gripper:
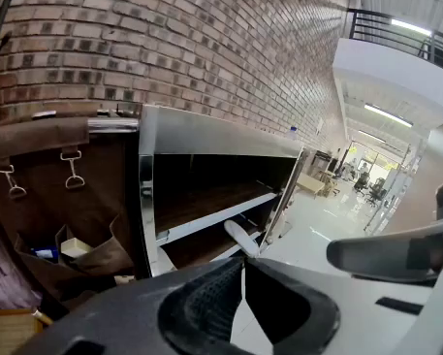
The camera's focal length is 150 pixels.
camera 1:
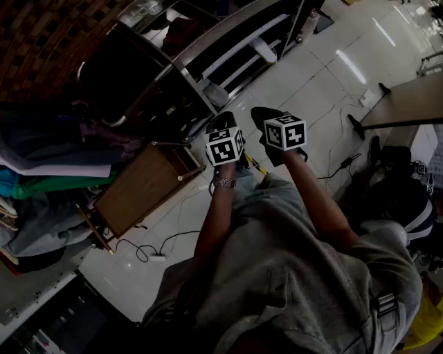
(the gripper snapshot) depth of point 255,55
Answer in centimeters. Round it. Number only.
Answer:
86
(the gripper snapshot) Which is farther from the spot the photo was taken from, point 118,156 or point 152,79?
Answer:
point 152,79
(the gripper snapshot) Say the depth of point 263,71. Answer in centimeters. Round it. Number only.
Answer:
97
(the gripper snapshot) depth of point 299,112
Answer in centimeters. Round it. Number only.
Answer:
161
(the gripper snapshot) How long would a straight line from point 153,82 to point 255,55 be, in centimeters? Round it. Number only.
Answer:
72
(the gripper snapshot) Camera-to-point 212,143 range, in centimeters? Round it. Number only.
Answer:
32
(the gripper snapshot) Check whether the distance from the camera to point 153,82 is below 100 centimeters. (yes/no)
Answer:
yes
